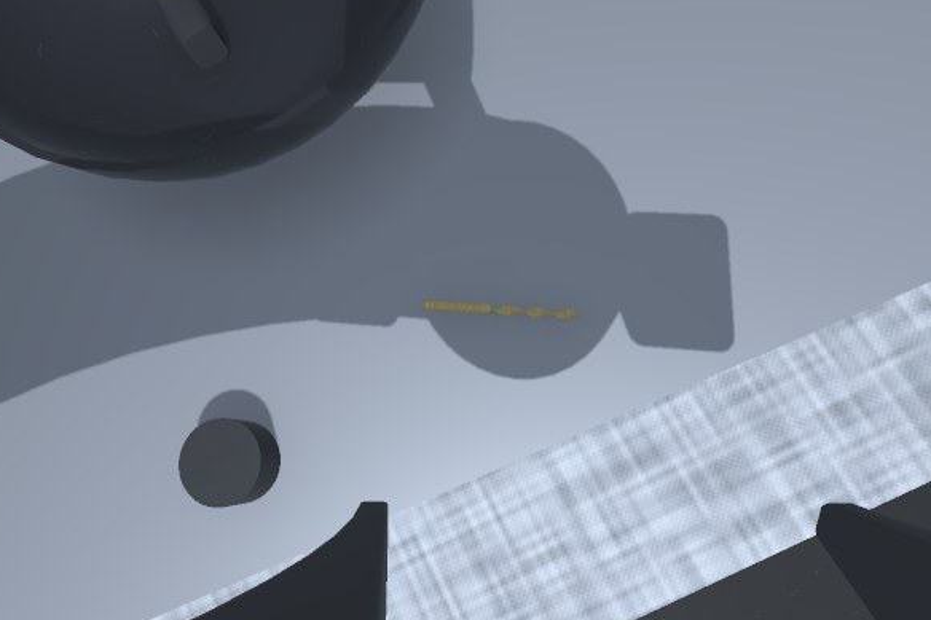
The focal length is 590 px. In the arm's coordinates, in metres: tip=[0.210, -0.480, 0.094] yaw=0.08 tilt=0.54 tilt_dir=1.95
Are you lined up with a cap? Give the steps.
Cap: at (228, 463)
Where the gripper would land: (553, 486)
Offset right in the picture ~ -0.108 m
Offset up in the picture ~ 0.008 m
Picture right, in the arm's axes = (cos(yaw), sin(yaw)) = (cos(0.08), sin(0.08)) = (0.997, 0.080)
Picture up, in the arm's axes = (-sin(yaw), cos(yaw)) = (-0.080, 0.997)
Move = offset right * picture right + offset up * picture up = -0.108 * (0.997, 0.080) + 0.008 * (-0.080, 0.997) = (-0.108, -0.001) m
New position = tip + move = (0.210, -0.480) + (-0.108, -0.001) = (0.102, -0.481) m
Length of the move = sqrt((-0.108)**2 + (-0.001)**2) = 0.108 m
Lined up (within 0.02 m)? 0.108 >= 0.02, so no
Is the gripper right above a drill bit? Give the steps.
Drill bit: at (498, 310)
Where the gripper would land: (553, 486)
Offset right in the picture ~ -0.016 m
Offset up in the picture ~ 0.060 m
Picture right, in the arm's axes = (cos(yaw), sin(yaw)) = (cos(0.08), sin(0.08)) = (0.997, 0.080)
Picture up, in the arm's axes = (-sin(yaw), cos(yaw)) = (-0.080, 0.997)
Move = offset right * picture right + offset up * picture up = -0.016 * (0.997, 0.080) + 0.060 * (-0.080, 0.997) = (-0.021, 0.059) m
New position = tip + move = (0.210, -0.480) + (-0.021, 0.059) = (0.189, -0.421) m
Length of the move = sqrt((-0.021)**2 + 0.059**2) = 0.063 m
Lined up (within 0.02 m)? 0.063 >= 0.02, so no
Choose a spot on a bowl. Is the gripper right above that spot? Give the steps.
Bowl: at (131, 77)
Where the gripper would land: (553, 486)
Offset right in the picture ~ -0.167 m
Offset up in the picture ~ 0.168 m
Picture right, in the arm's axes = (cos(yaw), sin(yaw)) = (cos(0.08), sin(0.08)) = (0.997, 0.080)
Picture up, in the arm's axes = (-sin(yaw), cos(yaw)) = (-0.080, 0.997)
Move = offset right * picture right + offset up * picture up = -0.167 * (0.997, 0.080) + 0.168 * (-0.080, 0.997) = (-0.180, 0.154) m
New position = tip + move = (0.210, -0.480) + (-0.180, 0.154) = (0.030, -0.326) m
Length of the move = sqrt((-0.180)**2 + 0.154**2) = 0.237 m
Lined up (within 0.02 m)? 0.237 >= 0.02, so no
